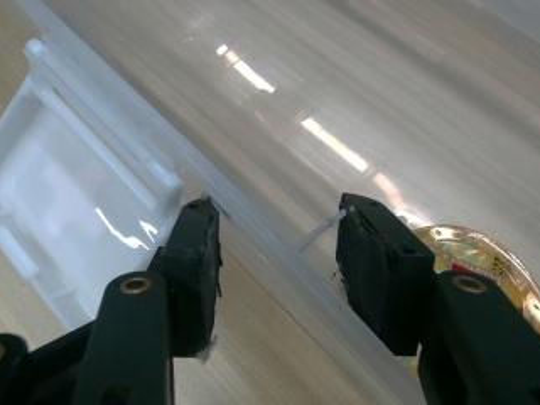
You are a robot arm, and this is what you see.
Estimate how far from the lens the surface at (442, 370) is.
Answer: 2.7 in
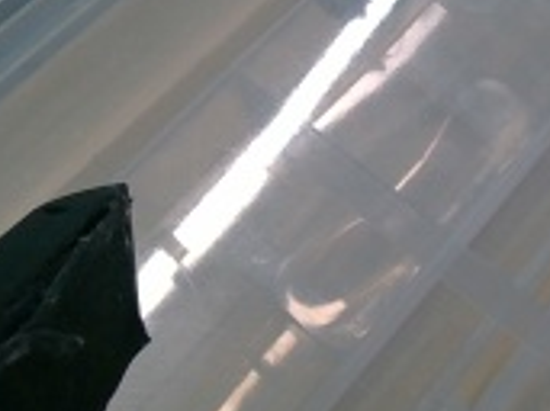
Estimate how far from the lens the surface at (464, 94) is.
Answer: 11.9 in
